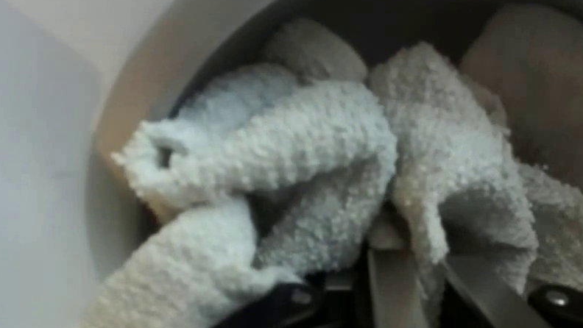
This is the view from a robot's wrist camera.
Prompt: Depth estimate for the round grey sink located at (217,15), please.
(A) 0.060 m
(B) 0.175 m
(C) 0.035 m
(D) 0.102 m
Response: (D)

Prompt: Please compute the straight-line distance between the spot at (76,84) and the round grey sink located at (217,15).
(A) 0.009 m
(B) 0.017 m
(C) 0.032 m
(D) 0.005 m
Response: (C)

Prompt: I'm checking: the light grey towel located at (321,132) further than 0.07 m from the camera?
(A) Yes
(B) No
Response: (A)

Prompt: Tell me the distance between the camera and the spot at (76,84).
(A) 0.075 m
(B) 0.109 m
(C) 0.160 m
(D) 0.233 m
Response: (B)

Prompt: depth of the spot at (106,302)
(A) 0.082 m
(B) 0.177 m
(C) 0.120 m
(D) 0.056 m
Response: (C)

